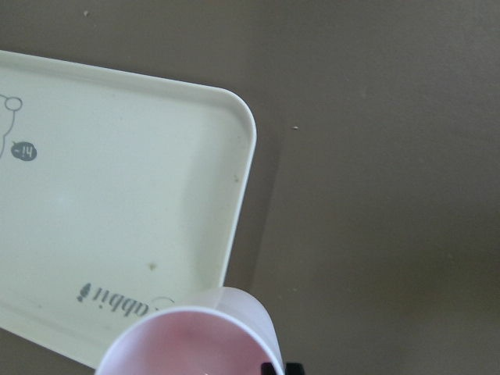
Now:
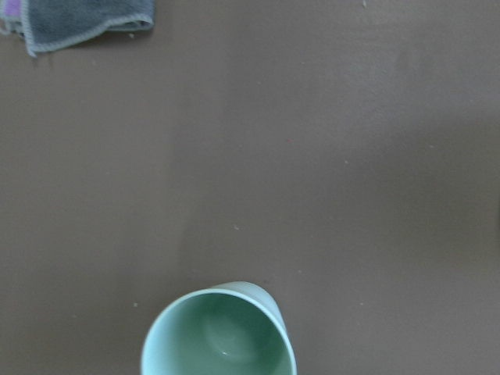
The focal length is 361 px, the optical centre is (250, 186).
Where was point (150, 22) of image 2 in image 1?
out of view
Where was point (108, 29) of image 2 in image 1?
out of view
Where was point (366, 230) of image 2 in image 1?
out of view
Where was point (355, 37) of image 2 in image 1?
out of view
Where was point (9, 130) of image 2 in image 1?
[355, 36]
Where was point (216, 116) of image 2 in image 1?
out of view
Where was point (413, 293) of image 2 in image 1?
out of view
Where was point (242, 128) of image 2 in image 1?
out of view
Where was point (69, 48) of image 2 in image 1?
out of view
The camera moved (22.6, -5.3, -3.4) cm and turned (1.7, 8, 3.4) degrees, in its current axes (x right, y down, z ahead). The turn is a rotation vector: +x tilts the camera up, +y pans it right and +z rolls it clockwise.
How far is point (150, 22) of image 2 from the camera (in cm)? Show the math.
Same point in image 1: out of view, so can't triangulate
Depth ≈ 27.5 cm
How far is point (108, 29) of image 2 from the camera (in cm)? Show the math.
Same point in image 1: out of view, so can't triangulate
Depth ≈ 27.9 cm
